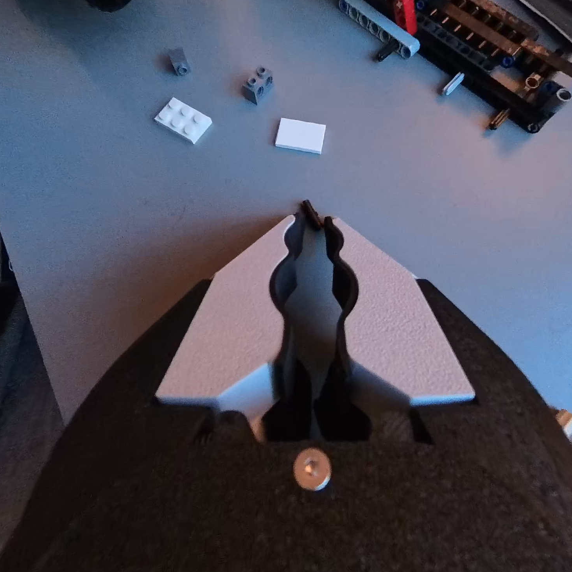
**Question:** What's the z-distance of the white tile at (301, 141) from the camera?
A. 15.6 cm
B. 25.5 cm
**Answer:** A. 15.6 cm

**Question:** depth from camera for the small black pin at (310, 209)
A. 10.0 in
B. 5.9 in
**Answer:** B. 5.9 in

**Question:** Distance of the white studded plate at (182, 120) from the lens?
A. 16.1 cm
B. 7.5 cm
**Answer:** A. 16.1 cm

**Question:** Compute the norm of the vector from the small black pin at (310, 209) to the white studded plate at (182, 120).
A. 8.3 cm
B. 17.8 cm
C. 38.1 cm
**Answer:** A. 8.3 cm

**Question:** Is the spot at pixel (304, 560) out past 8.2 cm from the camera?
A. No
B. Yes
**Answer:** A. No

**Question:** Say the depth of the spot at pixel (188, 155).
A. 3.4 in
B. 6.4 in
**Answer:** B. 6.4 in

